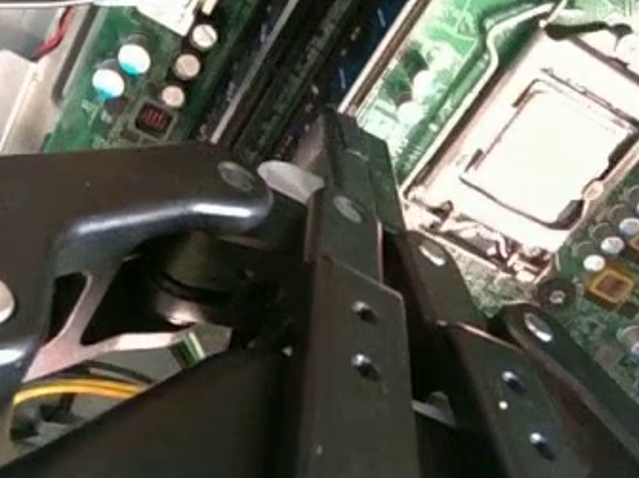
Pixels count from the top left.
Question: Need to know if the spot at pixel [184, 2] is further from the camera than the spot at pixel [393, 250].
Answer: Yes.

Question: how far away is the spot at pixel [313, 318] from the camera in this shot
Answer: Roughly 9.1 centimeters.

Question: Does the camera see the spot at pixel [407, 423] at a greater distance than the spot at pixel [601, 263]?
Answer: No.

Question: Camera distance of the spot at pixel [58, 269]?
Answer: Roughly 8.9 centimeters.

